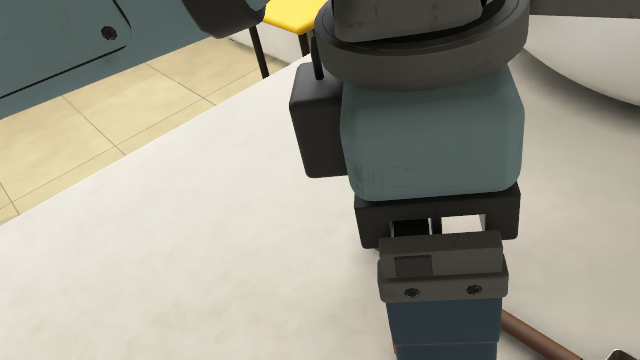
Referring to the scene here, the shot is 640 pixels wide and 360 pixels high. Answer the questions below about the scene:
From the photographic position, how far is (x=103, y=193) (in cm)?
85.3

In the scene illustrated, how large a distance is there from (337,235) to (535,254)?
235 mm

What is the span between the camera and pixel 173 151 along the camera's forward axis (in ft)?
2.983

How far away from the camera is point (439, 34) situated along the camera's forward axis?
156 mm

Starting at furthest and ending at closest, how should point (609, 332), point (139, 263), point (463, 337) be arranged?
point (139, 263)
point (609, 332)
point (463, 337)

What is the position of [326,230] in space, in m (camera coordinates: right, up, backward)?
(0.008, -0.065, -0.698)

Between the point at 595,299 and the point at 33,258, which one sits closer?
the point at 595,299

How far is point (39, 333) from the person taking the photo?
2.144 feet

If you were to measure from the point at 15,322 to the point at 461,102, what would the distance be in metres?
0.701

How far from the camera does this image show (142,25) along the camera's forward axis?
0.149m

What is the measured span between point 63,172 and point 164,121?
19.54 inches

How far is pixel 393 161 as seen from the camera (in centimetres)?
16.1

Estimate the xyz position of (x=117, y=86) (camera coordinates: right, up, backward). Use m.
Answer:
(-1.106, 0.511, -2.940)

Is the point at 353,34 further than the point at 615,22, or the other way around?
the point at 615,22

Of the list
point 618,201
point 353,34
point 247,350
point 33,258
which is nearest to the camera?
point 353,34

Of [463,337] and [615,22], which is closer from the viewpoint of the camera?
[463,337]

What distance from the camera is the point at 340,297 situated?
612mm

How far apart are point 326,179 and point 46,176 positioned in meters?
2.003

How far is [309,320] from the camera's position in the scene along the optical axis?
0.595 meters

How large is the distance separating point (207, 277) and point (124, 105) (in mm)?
2305

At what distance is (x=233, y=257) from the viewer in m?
0.692

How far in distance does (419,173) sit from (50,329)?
2.085 ft

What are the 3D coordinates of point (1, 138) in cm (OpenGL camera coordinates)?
(-161.1, 21.0, -272.4)
